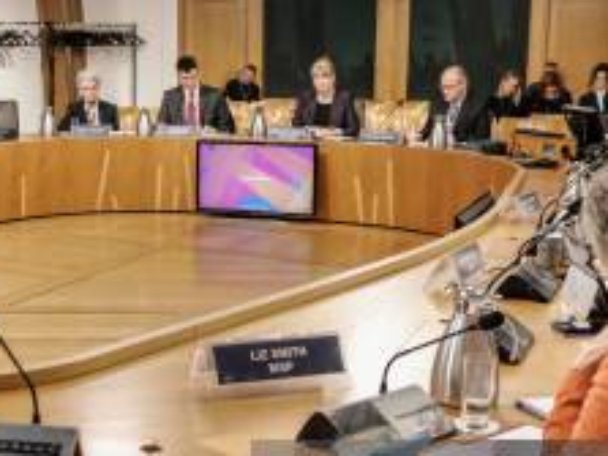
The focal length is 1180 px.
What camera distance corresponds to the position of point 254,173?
25.2 ft

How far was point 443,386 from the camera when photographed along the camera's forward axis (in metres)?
2.29

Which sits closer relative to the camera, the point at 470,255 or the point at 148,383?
the point at 148,383

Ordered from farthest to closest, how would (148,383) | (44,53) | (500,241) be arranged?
(44,53), (500,241), (148,383)

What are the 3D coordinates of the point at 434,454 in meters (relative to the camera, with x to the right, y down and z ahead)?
(0.21, 0.38, 1.99)

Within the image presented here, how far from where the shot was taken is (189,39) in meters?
12.0

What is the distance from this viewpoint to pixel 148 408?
2196mm

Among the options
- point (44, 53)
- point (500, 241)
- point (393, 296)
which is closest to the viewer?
point (393, 296)

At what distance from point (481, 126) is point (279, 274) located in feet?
7.80

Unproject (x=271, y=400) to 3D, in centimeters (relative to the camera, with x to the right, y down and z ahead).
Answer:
(-6, 33, 229)

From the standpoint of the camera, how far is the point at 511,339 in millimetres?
2681

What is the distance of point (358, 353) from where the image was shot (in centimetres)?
267

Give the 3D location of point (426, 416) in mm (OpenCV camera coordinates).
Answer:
(210, 327, 2088)

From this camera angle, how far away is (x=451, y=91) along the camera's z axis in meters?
7.89

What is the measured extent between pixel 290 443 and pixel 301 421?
0.13 metres

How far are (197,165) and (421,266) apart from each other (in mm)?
4203

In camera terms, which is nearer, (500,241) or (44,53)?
(500,241)

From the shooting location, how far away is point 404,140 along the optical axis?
24.9ft

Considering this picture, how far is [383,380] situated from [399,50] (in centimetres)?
970

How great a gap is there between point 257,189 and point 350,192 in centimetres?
59

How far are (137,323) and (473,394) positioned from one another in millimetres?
3038

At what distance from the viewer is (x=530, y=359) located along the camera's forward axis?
8.79ft

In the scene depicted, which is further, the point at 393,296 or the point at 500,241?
the point at 500,241
